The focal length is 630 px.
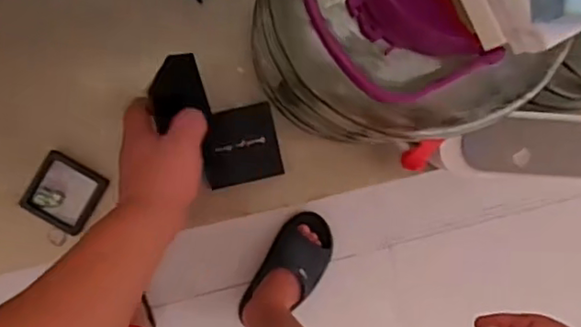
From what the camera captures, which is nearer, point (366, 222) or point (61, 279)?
point (61, 279)

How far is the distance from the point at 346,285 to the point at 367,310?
7.0cm

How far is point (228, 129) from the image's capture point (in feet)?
2.182

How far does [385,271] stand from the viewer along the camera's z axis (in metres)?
1.365

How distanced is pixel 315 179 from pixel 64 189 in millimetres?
267

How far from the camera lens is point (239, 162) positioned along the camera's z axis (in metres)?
0.670

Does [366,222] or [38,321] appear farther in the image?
[366,222]

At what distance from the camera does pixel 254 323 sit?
1195 mm

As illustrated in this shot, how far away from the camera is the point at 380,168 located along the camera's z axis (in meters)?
0.682

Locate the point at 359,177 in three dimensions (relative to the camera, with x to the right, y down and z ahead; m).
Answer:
(0.072, 0.015, 0.685)

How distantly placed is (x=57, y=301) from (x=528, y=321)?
32.3 cm

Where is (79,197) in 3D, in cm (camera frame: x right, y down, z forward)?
(-22.4, 3.6, 65.3)

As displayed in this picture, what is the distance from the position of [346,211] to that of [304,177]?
684mm

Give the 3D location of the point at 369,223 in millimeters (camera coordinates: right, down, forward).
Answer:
(164, 127, 1355)

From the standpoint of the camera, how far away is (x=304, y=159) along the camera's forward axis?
0.677 metres

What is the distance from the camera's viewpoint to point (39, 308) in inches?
14.75

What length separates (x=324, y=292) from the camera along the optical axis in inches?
54.32

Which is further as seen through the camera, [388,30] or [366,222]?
[366,222]

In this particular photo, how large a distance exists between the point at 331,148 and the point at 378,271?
0.745m

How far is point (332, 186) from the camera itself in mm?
687
